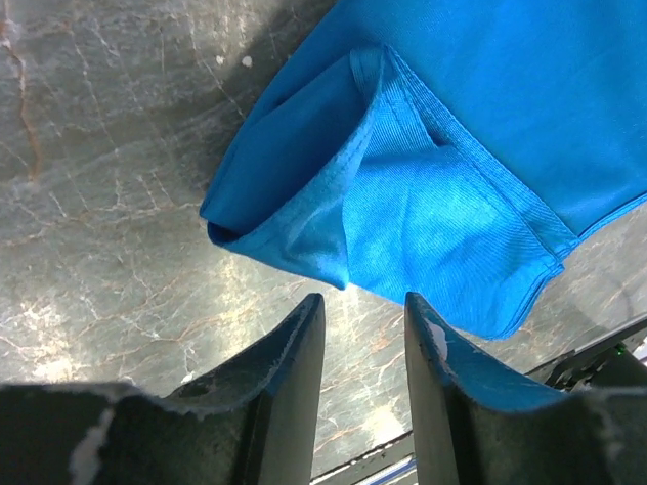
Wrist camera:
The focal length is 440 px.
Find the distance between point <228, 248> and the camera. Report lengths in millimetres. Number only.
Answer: 136
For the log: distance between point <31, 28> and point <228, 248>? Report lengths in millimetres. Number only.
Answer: 69
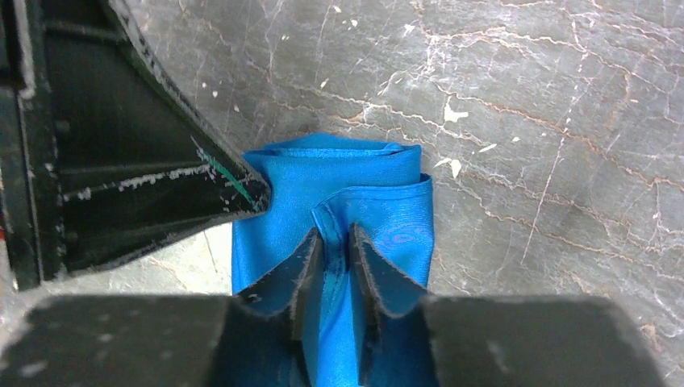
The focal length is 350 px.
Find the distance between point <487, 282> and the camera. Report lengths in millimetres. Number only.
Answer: 167
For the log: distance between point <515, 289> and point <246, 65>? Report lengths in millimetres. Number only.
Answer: 171
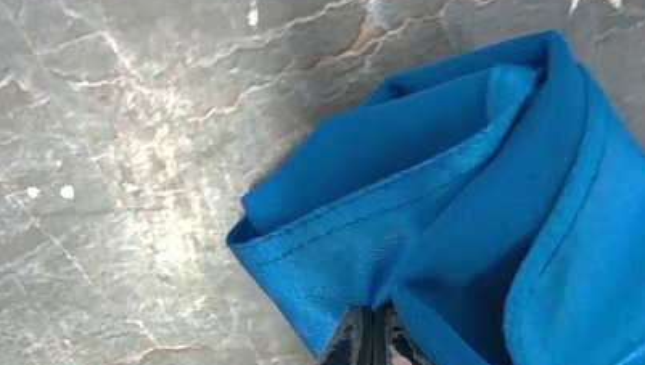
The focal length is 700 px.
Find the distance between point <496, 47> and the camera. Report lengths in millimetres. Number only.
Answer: 142
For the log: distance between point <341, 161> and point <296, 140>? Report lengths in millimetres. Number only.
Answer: 23
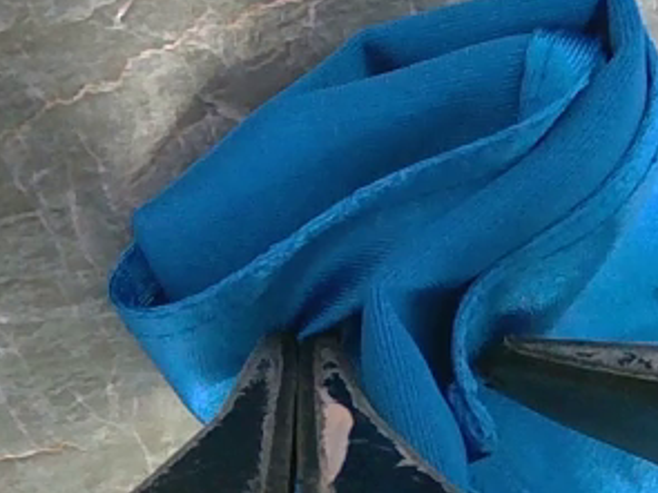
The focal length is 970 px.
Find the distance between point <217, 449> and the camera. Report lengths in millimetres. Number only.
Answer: 98
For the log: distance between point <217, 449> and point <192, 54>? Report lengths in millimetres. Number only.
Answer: 62
